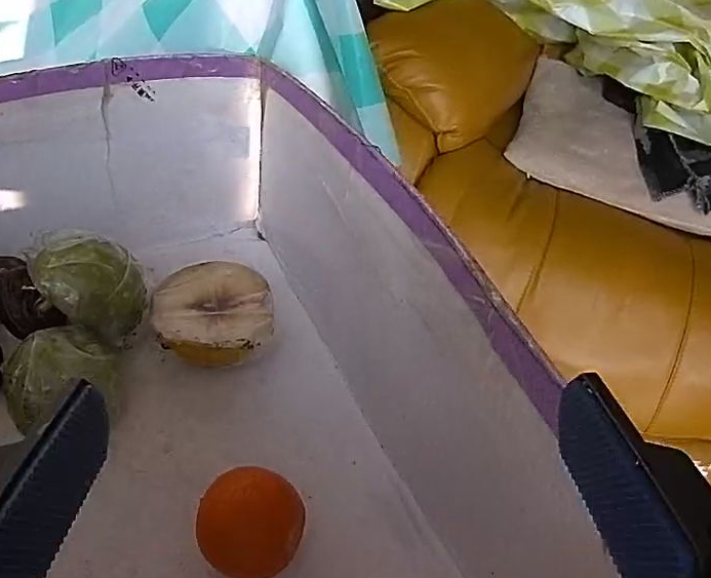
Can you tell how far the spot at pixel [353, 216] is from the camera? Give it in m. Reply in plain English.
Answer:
Looking through the camera, the spot at pixel [353, 216] is about 0.275 m away.
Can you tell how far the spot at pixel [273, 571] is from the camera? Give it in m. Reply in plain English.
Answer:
Looking through the camera, the spot at pixel [273, 571] is about 0.217 m away.
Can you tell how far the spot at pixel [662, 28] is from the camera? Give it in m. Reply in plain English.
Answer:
Looking through the camera, the spot at pixel [662, 28] is about 0.838 m away.
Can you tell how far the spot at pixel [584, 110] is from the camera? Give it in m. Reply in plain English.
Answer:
Looking through the camera, the spot at pixel [584, 110] is about 0.946 m away.
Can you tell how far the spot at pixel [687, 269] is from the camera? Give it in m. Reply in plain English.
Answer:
Looking through the camera, the spot at pixel [687, 269] is about 0.777 m away.
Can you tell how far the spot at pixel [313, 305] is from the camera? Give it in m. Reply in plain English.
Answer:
Looking through the camera, the spot at pixel [313, 305] is about 0.333 m away.
